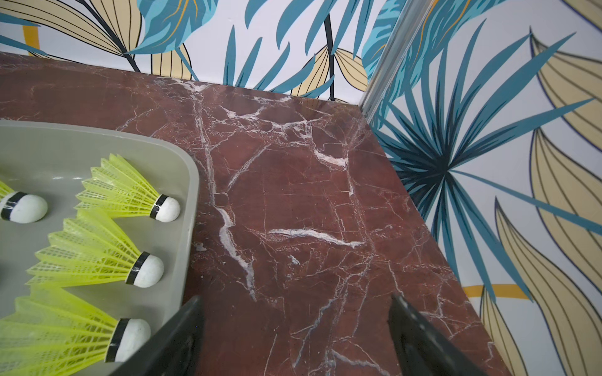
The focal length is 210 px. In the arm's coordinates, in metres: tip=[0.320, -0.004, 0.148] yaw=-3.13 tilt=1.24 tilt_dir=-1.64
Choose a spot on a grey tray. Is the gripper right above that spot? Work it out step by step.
Grey tray: pixel (49, 154)
Going straight down, the gripper lands at: (263, 353)
Offset right in the image ~ -0.247 m
Offset up in the image ~ 0.143 m
Image right, in the arm's axes = (cos(yaw), sin(yaw)) = (cos(-3.13), sin(-3.13)) = (-1.000, -0.012)
Image up, in the arm's axes = (-sin(yaw), cos(yaw)) = (0.012, -1.000)
Move = offset right * image right + offset up * image up = -0.247 * (-1.000, -0.012) + 0.143 * (0.012, -1.000) = (0.249, -0.140) m
Target = tip + move = (0.320, -0.004) + (0.249, -0.140) = (0.569, -0.144) m
Length of the move = sqrt(0.249**2 + (-0.140)**2) = 0.286 m
Lined up (within 0.02 m)? 0.286 >= 0.02, so no
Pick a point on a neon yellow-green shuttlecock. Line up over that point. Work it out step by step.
Neon yellow-green shuttlecock: pixel (91, 255)
Going straight down, the gripper lands at: (263, 353)
Offset right in the image ~ -0.146 m
Offset up in the image ~ 0.046 m
Image right, in the arm's axes = (cos(yaw), sin(yaw)) = (cos(-3.13), sin(-3.13)) = (-1.000, -0.012)
Image up, in the arm's axes = (-sin(yaw), cos(yaw)) = (0.012, -1.000)
Move = offset right * image right + offset up * image up = -0.146 * (-1.000, -0.012) + 0.046 * (0.012, -1.000) = (0.147, -0.044) m
Target = tip + move = (0.320, -0.004) + (0.147, -0.044) = (0.467, -0.048) m
Length of the move = sqrt(0.147**2 + (-0.044)**2) = 0.153 m
Lined up before the move (within 0.02 m)? 0.153 >= 0.02, so no
